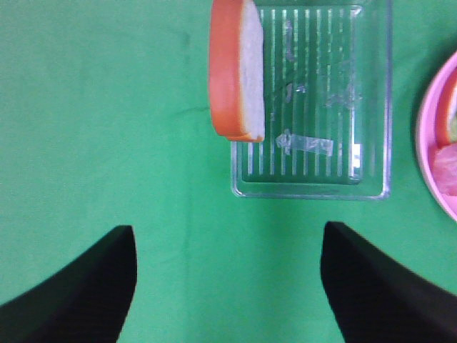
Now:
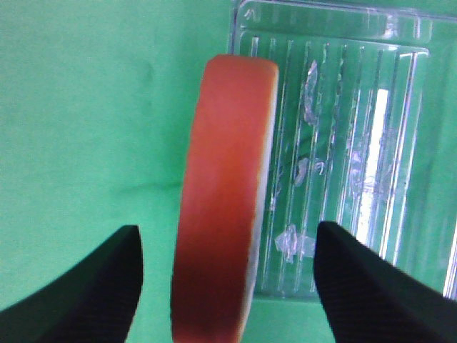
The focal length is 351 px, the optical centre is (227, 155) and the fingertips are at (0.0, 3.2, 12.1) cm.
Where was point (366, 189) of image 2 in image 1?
[334, 101]
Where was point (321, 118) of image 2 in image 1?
[298, 57]
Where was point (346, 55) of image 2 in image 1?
[309, 16]
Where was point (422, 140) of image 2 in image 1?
[367, 66]
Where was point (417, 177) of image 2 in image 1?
[368, 91]
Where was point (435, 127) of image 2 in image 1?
[375, 56]
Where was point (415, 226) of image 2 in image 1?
[371, 123]
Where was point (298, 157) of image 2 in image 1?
[286, 84]
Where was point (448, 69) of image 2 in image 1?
[378, 18]
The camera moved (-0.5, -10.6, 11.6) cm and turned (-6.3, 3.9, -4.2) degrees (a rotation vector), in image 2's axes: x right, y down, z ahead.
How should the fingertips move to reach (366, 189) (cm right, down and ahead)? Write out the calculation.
In image 1: (334, 101)
Lens distortion: small
Corrected for the turn = (334, 101) rotated by (6.3, -3.9, 4.2) degrees = (315, 69)
Parallax in y = 69 - 189 = -120 px
Pixels from centre = 69 - 155 = -86 px
Depth = (focal length × move down - pixels from centre × move ahead) / parallax = (351 × (-10.6) - (-86) × 11.6) / (-120) = (-3720.6 - (-997.6)) / (-120) = -2723 / (-120) = 22.7 cm
Right of the camera = (x - centre x) × depth / focal length = (366 - 227) × 22.7 / 351 = 9.0 cm
Down from the camera = (y - centre y) × depth / focal length = (189 - 155) × 22.7 / 351 = 2.2 cm
From the fingertips = (right, down, depth) - fingertips = (9.0, 2.2, 22.7) - (0.0, 3.2, 12.1) = (9.0, -1.0, 10.6) cm
Between the fingers? no
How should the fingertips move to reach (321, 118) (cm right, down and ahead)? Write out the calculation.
In image 1: (298, 57)
Lens distortion: small
Corrected for the turn = (298, 57) rotated by (6.3, -3.9, 4.2) degrees = (284, 20)
Parallax in y = 20 - 118 = -98 px
Pixels from centre = 20 - 155 = -135 px
Depth = (focal length × move down - pixels from centre × move ahead) / parallax = (351 × (-10.6) - (-135) × 11.6) / (-98) = (-3720.6 - (-1566)) / (-98) = -2154.6 / (-98) = 22.0 cm
Right of the camera = (x - centre x) × depth / focal length = (321 - 227) × 22.0 / 351 = 5.9 cm
Down from the camera = (y - centre y) × depth / focal length = (118 - 155) × 22.0 / 351 = -2.3 cm
From the fingertips = (right, down, depth) - fingertips = (5.9, -2.3, 22.0) - (0.0, 3.2, 12.1) = (5.9, -5.5, 9.9) cm
Between the fingers? no
